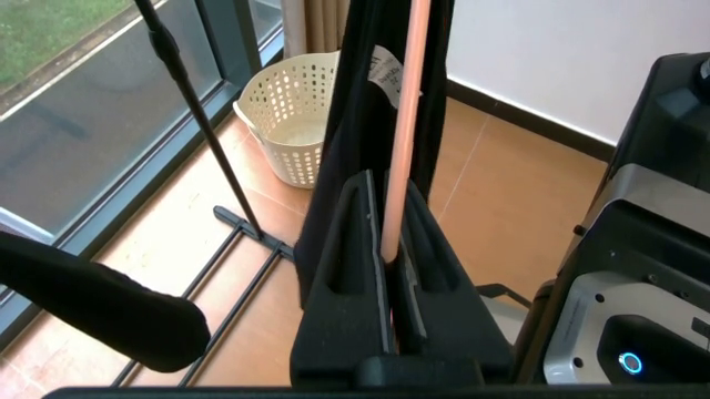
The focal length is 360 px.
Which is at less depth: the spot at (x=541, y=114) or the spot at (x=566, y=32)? spot at (x=566, y=32)
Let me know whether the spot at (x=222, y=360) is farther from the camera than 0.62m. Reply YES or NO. YES
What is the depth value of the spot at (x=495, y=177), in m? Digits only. 1.413
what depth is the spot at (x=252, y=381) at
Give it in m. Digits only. 1.040
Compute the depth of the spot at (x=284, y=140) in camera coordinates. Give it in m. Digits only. 1.433
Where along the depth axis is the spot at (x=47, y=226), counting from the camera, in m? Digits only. 1.161
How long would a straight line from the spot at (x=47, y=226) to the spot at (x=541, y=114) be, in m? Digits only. 1.849
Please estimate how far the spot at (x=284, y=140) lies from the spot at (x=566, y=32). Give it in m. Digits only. 1.060
